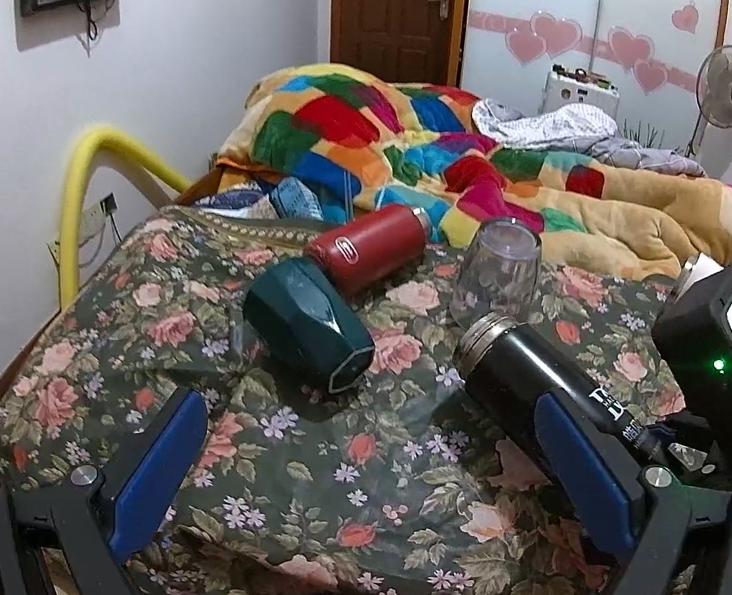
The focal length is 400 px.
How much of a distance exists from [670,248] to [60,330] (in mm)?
964

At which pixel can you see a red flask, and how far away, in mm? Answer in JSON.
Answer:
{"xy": [367, 248], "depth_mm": 342}

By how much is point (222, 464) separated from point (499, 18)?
87.88 inches

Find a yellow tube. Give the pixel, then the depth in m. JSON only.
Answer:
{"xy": [80, 187], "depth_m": 0.928}

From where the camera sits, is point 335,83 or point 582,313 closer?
point 582,313

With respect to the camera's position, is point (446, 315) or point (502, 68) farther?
point (502, 68)

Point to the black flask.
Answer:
[538,387]

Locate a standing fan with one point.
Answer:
[728,87]

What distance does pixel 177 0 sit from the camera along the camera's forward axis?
108.1cm

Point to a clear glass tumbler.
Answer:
(499,274)

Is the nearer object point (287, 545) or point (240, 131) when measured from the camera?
point (287, 545)

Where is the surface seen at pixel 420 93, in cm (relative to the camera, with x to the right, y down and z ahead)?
(15.5, -57.4, 101.2)

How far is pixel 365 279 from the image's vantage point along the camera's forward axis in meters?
0.347

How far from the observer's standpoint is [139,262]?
448 mm

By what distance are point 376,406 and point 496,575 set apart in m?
0.149

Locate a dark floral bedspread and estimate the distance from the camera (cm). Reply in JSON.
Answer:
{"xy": [306, 484], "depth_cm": 23.7}

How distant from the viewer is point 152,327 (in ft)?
1.208

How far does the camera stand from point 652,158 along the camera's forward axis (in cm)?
68.4

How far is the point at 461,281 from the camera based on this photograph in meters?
0.325

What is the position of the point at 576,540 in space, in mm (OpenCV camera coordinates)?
(136, 160, 196)

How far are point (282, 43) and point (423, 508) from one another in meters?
2.475

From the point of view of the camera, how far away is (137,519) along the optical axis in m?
0.068

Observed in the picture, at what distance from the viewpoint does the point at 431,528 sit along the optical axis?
0.214 meters
